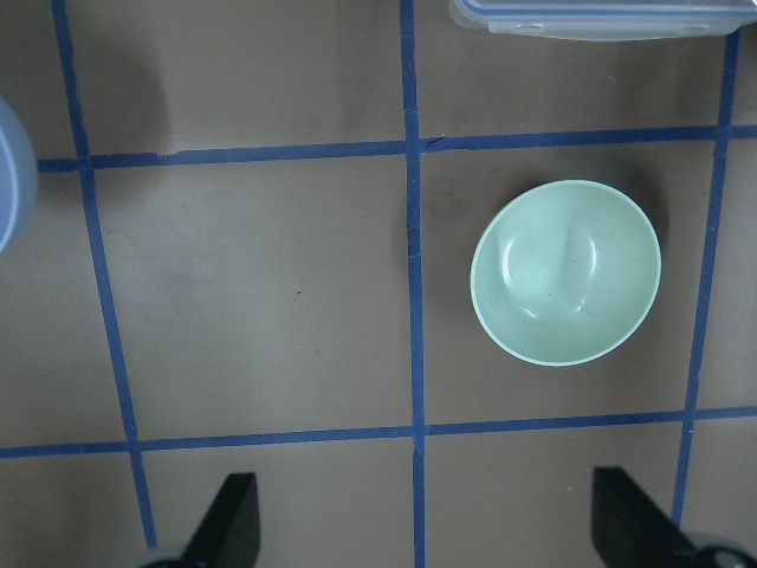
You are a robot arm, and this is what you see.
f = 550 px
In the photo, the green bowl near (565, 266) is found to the right of the gripper.
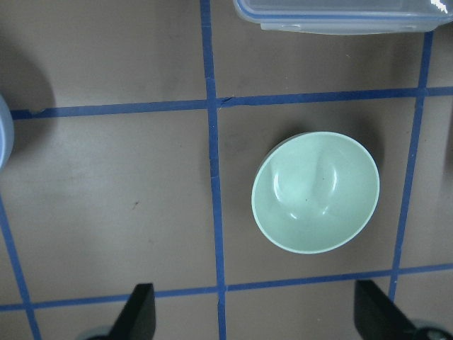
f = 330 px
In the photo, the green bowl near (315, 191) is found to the right of the gripper.
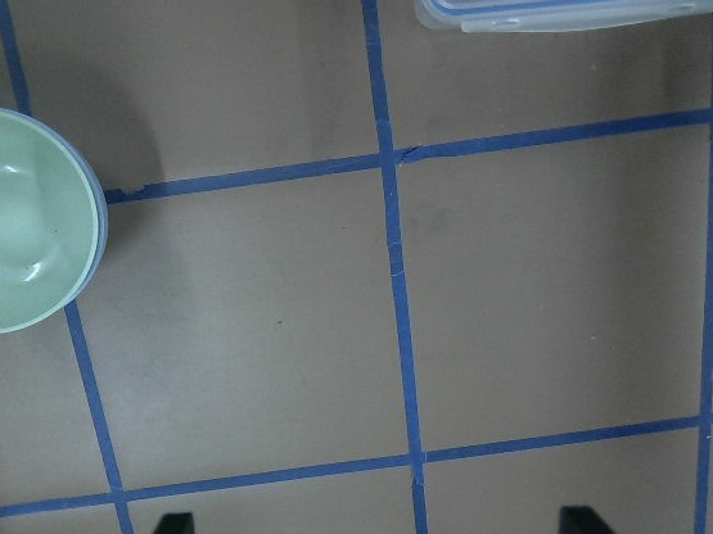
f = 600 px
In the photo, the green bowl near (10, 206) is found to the left of the gripper.
